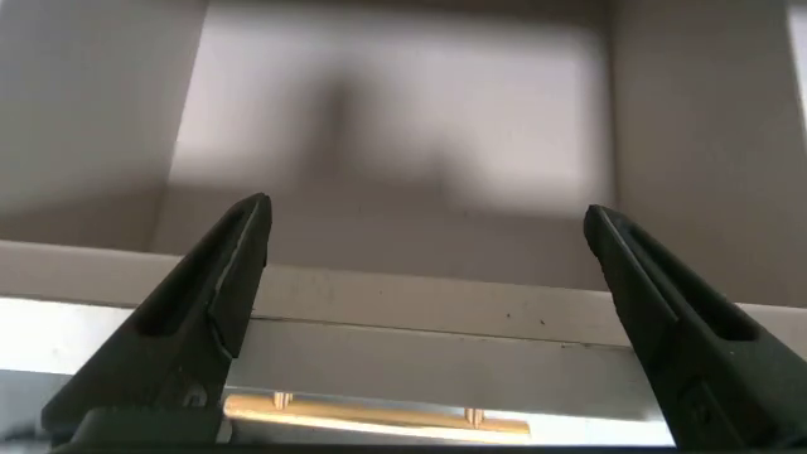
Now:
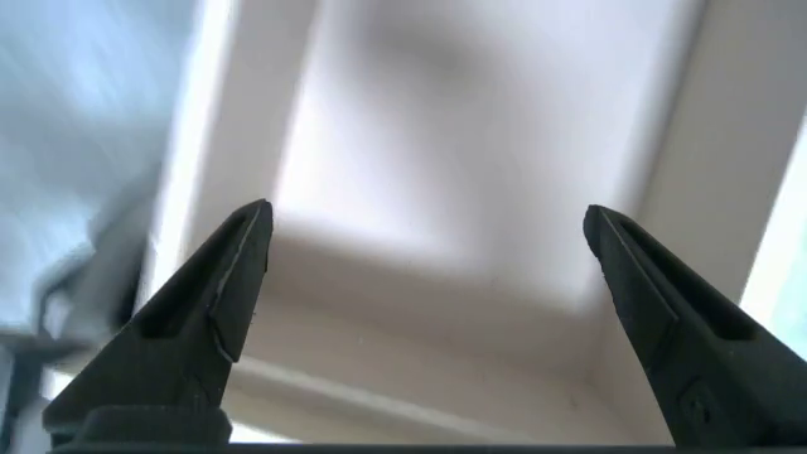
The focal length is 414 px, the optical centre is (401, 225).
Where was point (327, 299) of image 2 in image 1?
out of view
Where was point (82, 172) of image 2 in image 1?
out of view
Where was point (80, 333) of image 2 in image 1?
out of view
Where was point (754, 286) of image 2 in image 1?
out of view
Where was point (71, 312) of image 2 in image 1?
out of view
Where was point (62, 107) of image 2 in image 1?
out of view
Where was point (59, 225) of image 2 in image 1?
out of view
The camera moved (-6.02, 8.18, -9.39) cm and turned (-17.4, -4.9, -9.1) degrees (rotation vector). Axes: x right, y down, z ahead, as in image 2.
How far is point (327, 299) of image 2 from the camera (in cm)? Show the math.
Match in image 1: out of view, so can't triangulate
Depth ≈ 38.5 cm
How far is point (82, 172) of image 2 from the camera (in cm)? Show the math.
Match in image 1: out of view, so can't triangulate
Depth ≈ 73.7 cm
